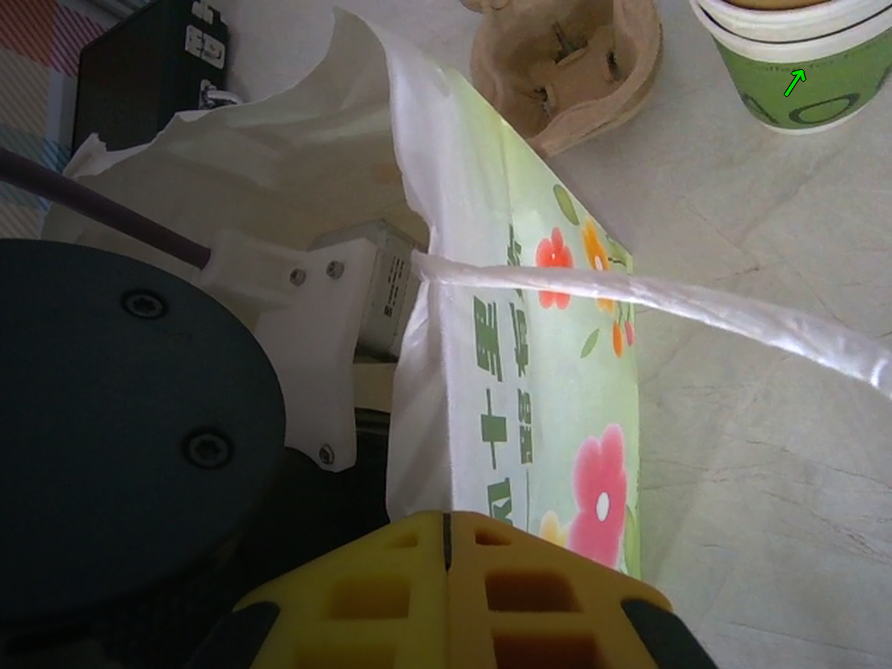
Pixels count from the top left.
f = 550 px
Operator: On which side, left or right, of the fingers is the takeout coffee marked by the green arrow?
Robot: Right.
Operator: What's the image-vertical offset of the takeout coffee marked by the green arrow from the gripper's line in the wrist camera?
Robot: Up by 7.2 cm.
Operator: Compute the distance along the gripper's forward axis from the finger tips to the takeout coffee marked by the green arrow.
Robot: 17.0 cm.
